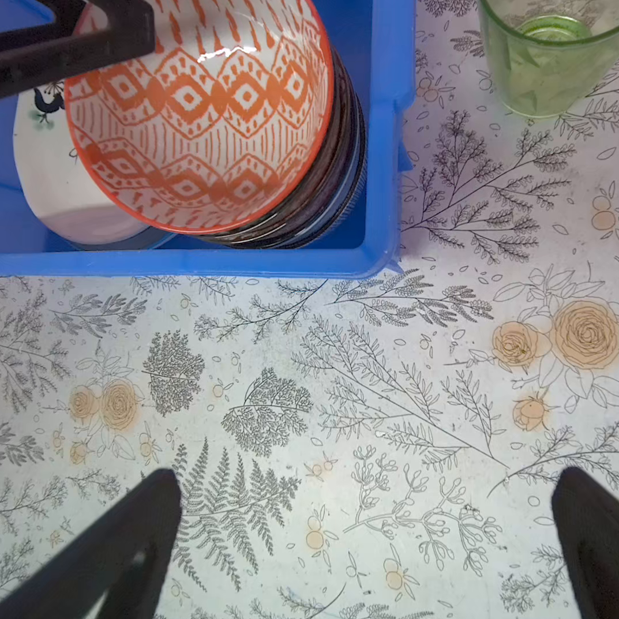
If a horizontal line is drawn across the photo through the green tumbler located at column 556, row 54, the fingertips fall below it.
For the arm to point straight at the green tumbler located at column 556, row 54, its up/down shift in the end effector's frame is 3.6 in up.
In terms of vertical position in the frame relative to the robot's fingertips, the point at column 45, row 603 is further down.
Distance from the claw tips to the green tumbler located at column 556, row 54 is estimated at 7.2 in.
